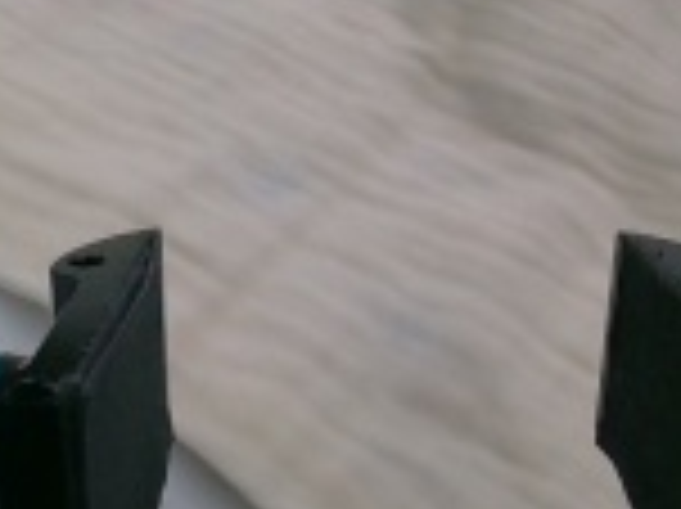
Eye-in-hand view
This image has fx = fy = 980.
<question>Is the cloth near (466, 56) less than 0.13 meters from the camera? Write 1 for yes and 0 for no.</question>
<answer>0</answer>
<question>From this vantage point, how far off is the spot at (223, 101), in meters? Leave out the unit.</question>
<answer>0.215</answer>
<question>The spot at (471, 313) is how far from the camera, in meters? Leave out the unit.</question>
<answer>0.186</answer>
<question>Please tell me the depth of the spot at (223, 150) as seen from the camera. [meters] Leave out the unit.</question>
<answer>0.206</answer>
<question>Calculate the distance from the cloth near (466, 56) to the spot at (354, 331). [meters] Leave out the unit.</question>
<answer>0.084</answer>
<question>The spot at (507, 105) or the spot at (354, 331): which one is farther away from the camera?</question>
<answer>spot at (507, 105)</answer>
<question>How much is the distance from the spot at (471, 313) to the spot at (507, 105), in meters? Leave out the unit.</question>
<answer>0.059</answer>
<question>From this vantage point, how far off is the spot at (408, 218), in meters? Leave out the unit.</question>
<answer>0.199</answer>
